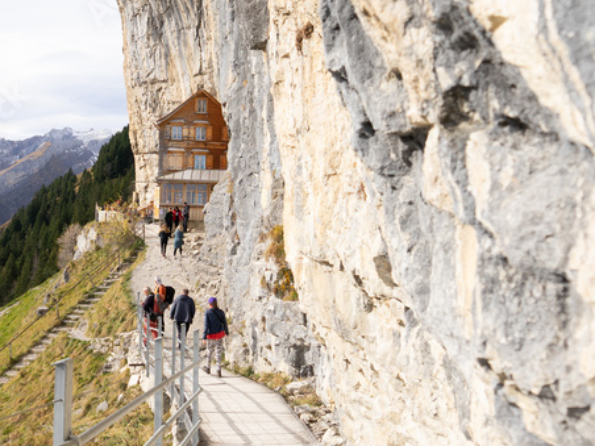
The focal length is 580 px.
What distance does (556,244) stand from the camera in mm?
2876

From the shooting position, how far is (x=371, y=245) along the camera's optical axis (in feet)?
18.4

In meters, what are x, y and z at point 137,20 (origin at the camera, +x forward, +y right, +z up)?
(34.91, -10.11, 12.67)

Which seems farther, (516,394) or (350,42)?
(350,42)

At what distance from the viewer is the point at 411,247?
14.4 feet

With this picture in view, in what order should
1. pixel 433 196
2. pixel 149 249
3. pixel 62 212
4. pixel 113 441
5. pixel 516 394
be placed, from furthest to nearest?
pixel 62 212, pixel 149 249, pixel 113 441, pixel 433 196, pixel 516 394

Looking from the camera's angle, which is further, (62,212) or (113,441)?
(62,212)

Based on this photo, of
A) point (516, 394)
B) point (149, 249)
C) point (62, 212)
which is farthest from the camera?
point (62, 212)

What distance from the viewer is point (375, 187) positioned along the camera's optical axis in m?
4.82

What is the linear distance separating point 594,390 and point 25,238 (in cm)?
5976

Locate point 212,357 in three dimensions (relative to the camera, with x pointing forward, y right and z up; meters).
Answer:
(15.50, -2.37, -3.63)

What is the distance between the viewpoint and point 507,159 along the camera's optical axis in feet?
10.4

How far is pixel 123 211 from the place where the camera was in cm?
3754

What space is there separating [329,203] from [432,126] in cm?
374

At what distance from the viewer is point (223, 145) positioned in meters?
36.0

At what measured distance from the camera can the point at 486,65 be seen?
3179 millimetres

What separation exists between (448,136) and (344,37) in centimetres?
144

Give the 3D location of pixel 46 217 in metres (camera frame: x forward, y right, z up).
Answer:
(59.85, -27.31, 0.58)

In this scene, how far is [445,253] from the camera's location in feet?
12.5

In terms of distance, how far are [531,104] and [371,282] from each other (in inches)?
124

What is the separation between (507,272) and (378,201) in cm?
215

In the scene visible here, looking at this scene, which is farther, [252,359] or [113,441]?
[252,359]

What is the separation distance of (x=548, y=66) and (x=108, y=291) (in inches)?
1008
